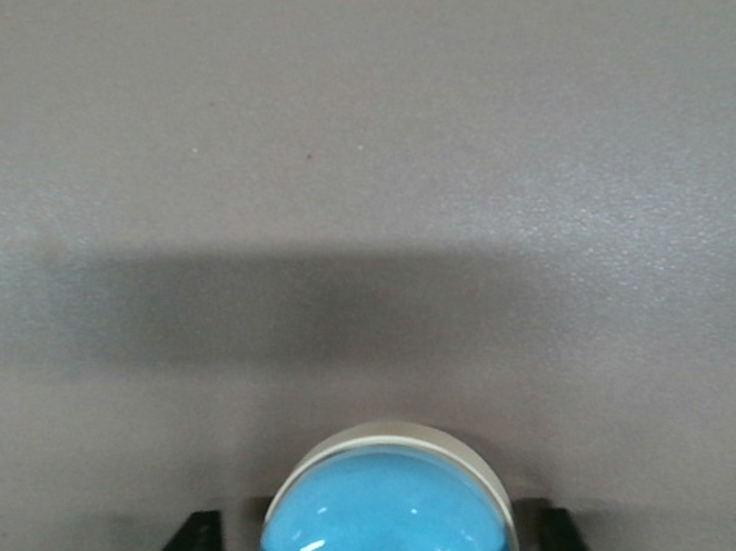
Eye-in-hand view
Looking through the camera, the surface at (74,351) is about 16.0 cm away.
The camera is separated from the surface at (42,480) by 16.2 cm.
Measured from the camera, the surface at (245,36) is 15.4 cm away.
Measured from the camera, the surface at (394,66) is 14.8 cm away.
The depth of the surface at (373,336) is 15.0 cm.
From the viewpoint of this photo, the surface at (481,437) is 14.6 cm away.
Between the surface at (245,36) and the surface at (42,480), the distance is 12.7 cm.
